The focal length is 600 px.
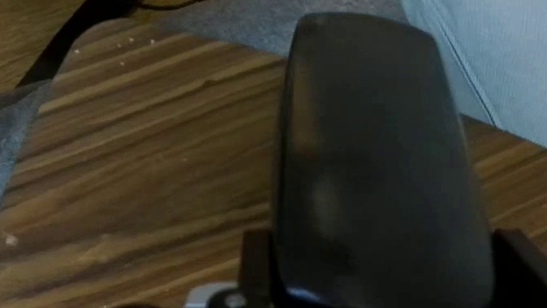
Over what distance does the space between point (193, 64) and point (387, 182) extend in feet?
0.38

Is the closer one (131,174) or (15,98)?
(131,174)

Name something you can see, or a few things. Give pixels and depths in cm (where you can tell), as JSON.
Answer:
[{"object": "table", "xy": [113, 175], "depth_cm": 23.6}, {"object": "black glasses case", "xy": [381, 168]}]

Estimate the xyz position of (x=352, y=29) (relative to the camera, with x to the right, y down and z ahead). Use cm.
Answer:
(2.9, -4.5, 22.0)

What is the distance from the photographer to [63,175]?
23.3 cm

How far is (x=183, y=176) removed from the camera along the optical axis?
0.24 meters

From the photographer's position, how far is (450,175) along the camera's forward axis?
0.555ft

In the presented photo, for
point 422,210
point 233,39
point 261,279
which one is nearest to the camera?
point 261,279

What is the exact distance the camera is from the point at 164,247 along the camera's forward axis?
0.763ft

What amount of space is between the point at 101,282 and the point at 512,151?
0.19 meters

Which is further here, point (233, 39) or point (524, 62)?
point (233, 39)

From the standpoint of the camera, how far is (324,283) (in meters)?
0.14

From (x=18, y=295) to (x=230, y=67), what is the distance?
12.2 cm

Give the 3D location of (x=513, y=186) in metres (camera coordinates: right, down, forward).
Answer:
(0.109, 0.015, 0.269)

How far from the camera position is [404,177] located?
0.547ft

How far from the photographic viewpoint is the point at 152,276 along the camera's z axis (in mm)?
229

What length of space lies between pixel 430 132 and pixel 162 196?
0.359ft

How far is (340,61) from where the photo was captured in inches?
8.08
